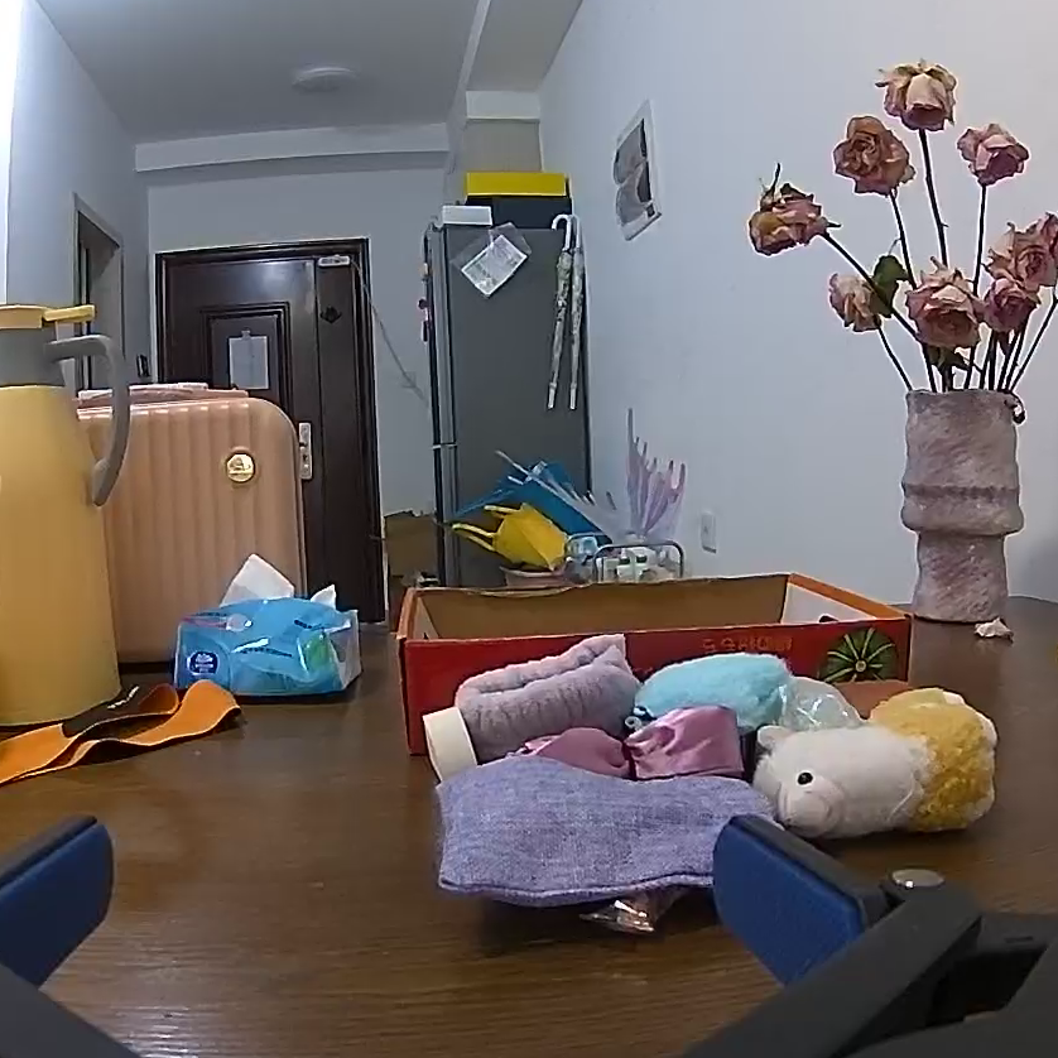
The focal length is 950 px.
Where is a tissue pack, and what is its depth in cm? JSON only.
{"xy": [269, 645], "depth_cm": 70.3}
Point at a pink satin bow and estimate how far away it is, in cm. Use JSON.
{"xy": [655, 741], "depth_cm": 42.8}
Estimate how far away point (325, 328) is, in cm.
501.4
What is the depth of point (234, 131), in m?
4.520
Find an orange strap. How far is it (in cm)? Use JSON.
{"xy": [68, 751], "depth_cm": 56.7}
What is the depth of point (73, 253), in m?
3.523
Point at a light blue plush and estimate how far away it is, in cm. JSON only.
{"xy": [717, 683], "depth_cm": 45.6}
